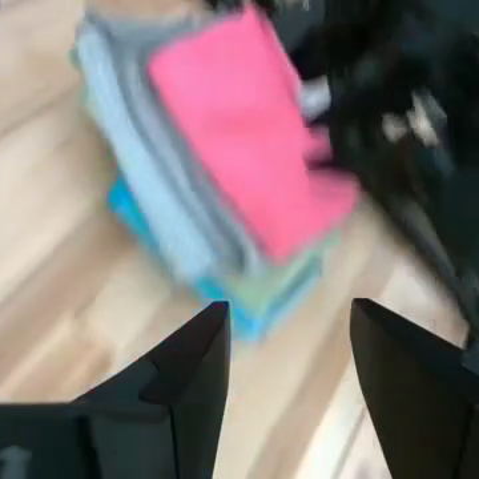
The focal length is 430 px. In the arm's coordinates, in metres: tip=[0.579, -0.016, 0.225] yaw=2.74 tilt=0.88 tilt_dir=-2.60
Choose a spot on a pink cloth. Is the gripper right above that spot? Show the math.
Pink cloth: pixel (222, 72)
Going straight down, the gripper lands at: (73, 360)
Error right in the image: about 0.046 m
Error up in the image: about 0.177 m
Image right, in the arm's axes = (cos(yaw), sin(yaw)) = (cos(2.74), sin(2.74)) = (-0.920, 0.391)
Image up, in the arm's axes = (-sin(yaw), cos(yaw)) = (-0.391, -0.920)
Move = error right * image right + error up * image up = 0.046 * (-0.920, 0.391) + 0.177 * (-0.391, -0.920) = (-0.112, -0.145) m
New position = tip + move = (0.579, -0.016) + (-0.112, -0.145) = (0.467, -0.161) m
Distance to move = sqrt((-0.112)^2 + (-0.145)^2) = 0.183 m
Lined up (within 0.02 m)? 0.183 >= 0.02, so no
